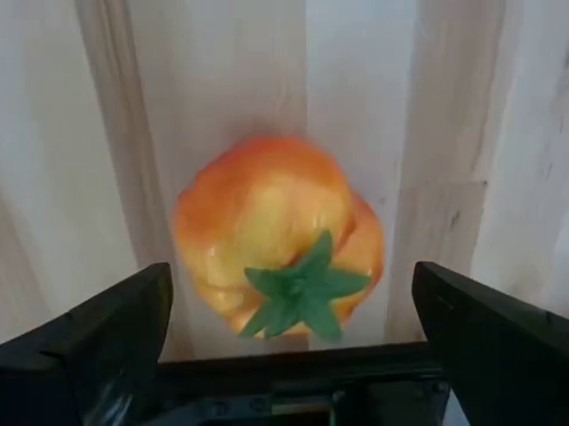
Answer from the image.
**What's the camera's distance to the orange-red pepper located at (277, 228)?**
12.4 cm from the camera.

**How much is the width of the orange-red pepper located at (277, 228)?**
Just about 6.5 cm.

